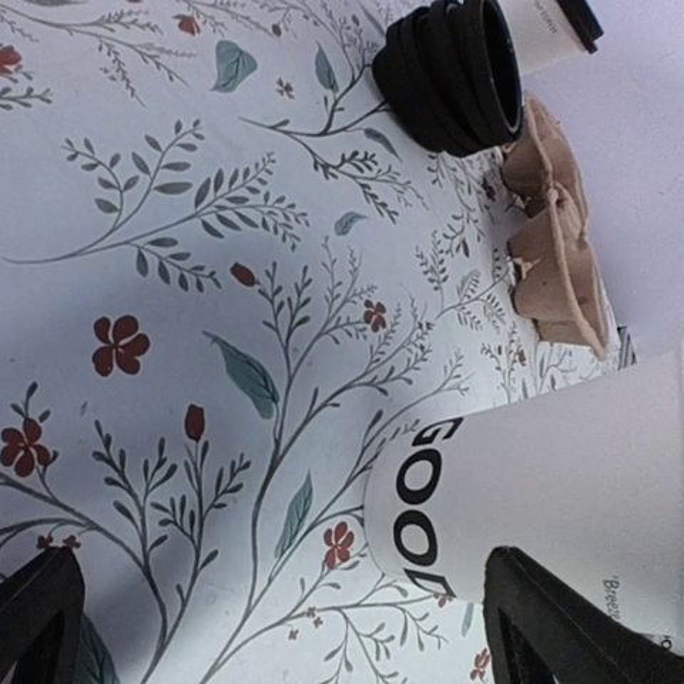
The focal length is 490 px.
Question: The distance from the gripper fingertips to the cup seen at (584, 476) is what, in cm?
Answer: 7.5 cm

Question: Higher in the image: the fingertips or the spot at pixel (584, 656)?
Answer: the fingertips

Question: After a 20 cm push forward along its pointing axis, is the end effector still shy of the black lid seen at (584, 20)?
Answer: yes

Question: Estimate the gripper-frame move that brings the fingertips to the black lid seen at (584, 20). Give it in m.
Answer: right by 0.221 m; up by 0.185 m; forward by 0.269 m

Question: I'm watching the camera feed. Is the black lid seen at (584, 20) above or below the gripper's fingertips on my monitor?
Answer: above

